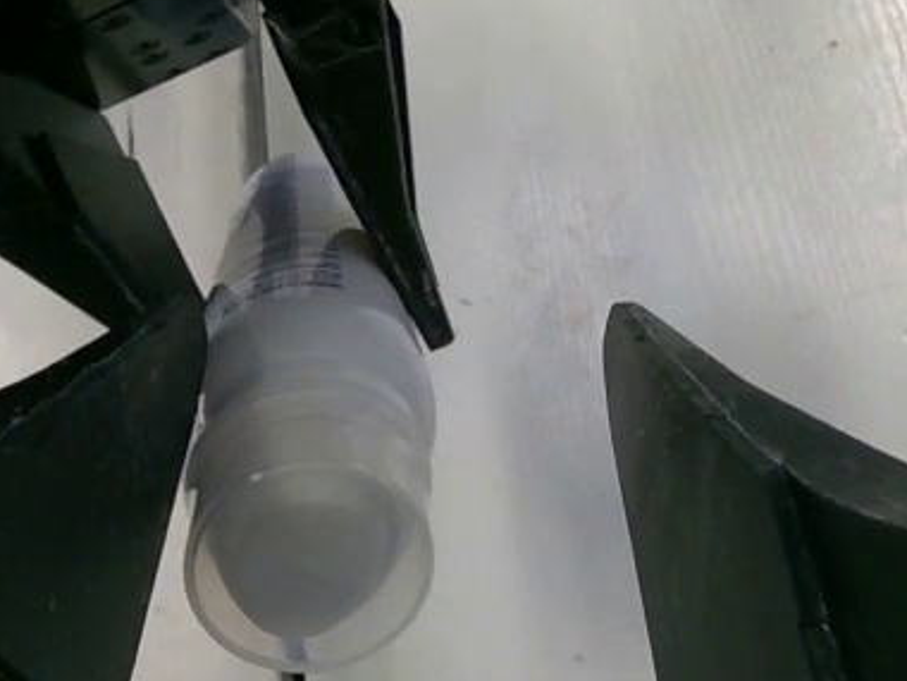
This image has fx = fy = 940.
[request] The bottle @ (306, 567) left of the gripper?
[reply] yep
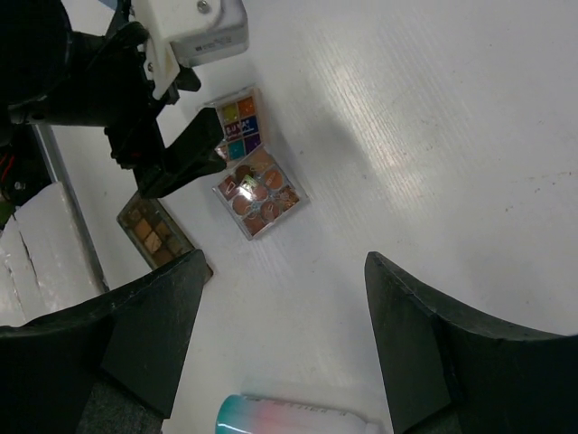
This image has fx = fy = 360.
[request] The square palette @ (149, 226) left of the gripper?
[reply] yep
